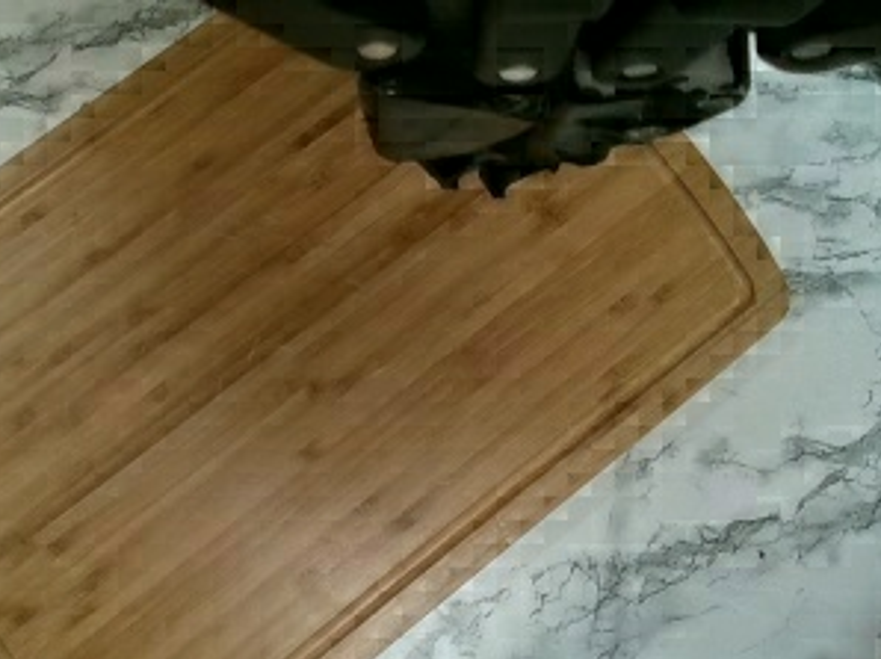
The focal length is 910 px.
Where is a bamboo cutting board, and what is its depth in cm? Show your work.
Pixel: (261, 385)
Edges: (100, 98), (454, 590)
Size in pixels = √((454 - 100)² + (590 - 98)²) = 606 px
Physical size ≈ 29.4 cm
Depth = focal length · physical size / size in pixels = 910 · 29.4 / 606 = 44.1 cm
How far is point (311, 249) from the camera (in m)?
0.439
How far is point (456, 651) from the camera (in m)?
0.403
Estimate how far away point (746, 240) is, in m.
0.437
